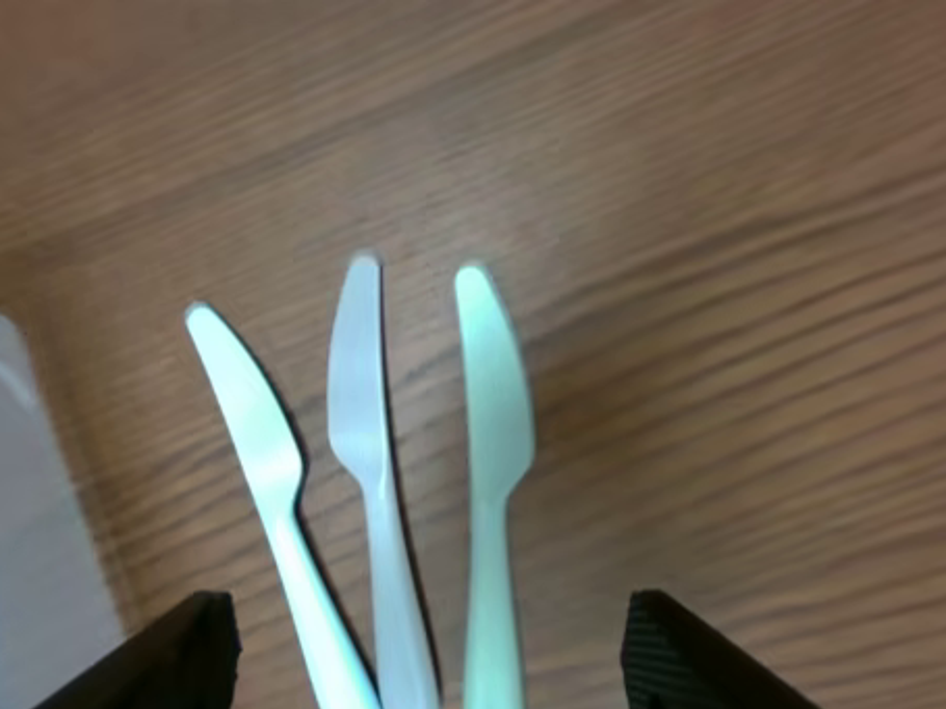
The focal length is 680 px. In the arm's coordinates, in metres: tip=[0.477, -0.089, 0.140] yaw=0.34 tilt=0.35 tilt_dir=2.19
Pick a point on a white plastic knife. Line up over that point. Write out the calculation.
White plastic knife: pixel (502, 439)
Going straight down, the gripper lands at: (464, 433)
Error right in the image ≈ 0.013 m
Error up in the image ≈ -0.002 m
Image right, in the arm's axes = (cos(yaw), sin(yaw)) = (cos(0.34), sin(0.34)) = (0.943, 0.333)
Image up, in the arm's axes = (-sin(yaw), cos(yaw)) = (-0.333, 0.943)
Move = error right * image right + error up * image up = 0.013 * (0.943, 0.333) + (-0.002) * (-0.333, 0.943) = (0.013, 0.002) m
Target = tip + move = (0.477, -0.089) + (0.013, 0.002) = (0.490, -0.087) m
Length of the move = sqrt(0.013^2 + 0.002^2) = 0.013 m
Already lined up (within 0.02 m)? 0.013 < 0.02, so yes
